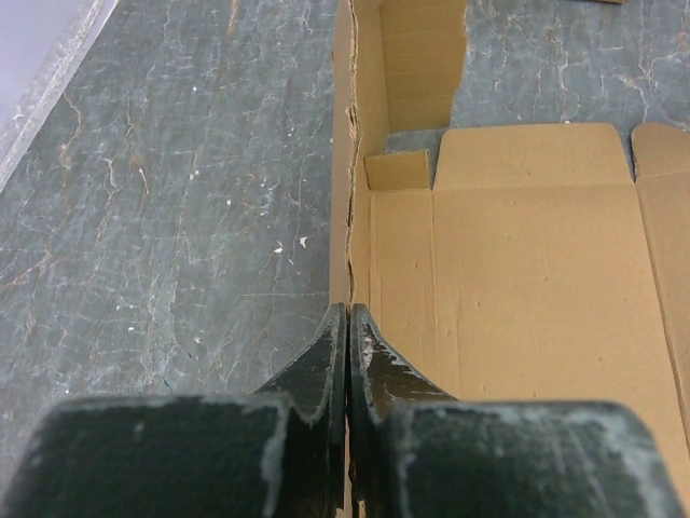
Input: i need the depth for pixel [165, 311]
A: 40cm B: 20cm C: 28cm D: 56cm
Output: A: 40cm
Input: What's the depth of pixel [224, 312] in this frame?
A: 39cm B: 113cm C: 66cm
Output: A: 39cm
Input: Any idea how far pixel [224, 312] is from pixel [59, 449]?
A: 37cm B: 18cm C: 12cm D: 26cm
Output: A: 37cm
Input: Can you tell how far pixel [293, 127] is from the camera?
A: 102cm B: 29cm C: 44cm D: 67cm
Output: C: 44cm
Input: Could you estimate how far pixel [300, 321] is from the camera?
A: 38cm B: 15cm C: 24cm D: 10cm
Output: A: 38cm
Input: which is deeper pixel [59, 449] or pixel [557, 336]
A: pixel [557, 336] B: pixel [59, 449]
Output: A: pixel [557, 336]
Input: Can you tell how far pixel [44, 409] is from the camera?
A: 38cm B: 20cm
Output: A: 38cm
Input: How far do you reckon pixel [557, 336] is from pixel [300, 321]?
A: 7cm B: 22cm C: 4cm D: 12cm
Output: B: 22cm
